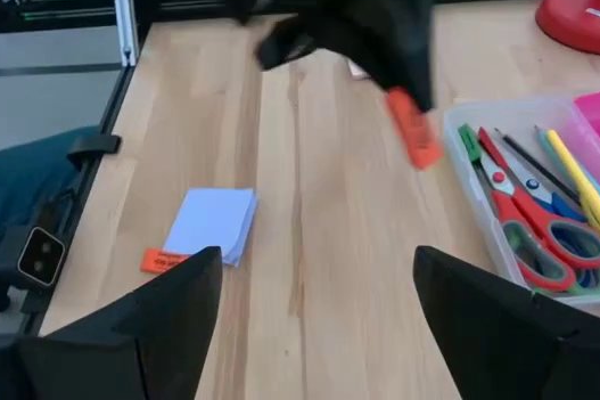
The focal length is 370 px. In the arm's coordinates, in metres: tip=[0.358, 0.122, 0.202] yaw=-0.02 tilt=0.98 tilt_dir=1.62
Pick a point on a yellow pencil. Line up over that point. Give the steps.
Yellow pencil: at (583, 186)
Spot straight below the gripper: (325, 380)
Offset right in the picture ~ 0.245 m
Offset up in the picture ~ 0.153 m
Picture right, in the arm's axes = (cos(yaw), sin(yaw)) = (cos(-0.02), sin(-0.02)) = (1.000, -0.020)
Picture up, in the arm's axes = (-sin(yaw), cos(yaw)) = (0.020, 1.000)
Move = offset right * picture right + offset up * picture up = 0.245 * (1.000, -0.020) + 0.153 * (0.020, 1.000) = (0.248, 0.148) m
New position = tip + move = (0.358, 0.122) + (0.248, 0.148) = (0.606, 0.270) m
Distance to move = sqrt(0.248**2 + 0.148**2) = 0.289 m
Lined up already (within 0.02 m)? 0.289 >= 0.02, so no
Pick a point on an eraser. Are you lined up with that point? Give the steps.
Eraser: at (414, 129)
Spot straight below the gripper: (325, 380)
Offset right in the picture ~ 0.066 m
Offset up in the picture ~ 0.120 m
Picture right, in the arm's axes = (cos(yaw), sin(yaw)) = (cos(-0.02), sin(-0.02)) = (1.000, -0.020)
Picture up, in the arm's axes = (-sin(yaw), cos(yaw)) = (0.020, 1.000)
Move = offset right * picture right + offset up * picture up = 0.066 * (1.000, -0.020) + 0.120 * (0.020, 1.000) = (0.068, 0.119) m
New position = tip + move = (0.358, 0.122) + (0.068, 0.119) = (0.426, 0.241) m
Distance to move = sqrt(0.068**2 + 0.119**2) = 0.137 m
Lined up (within 0.02 m)? 0.137 >= 0.02, so no
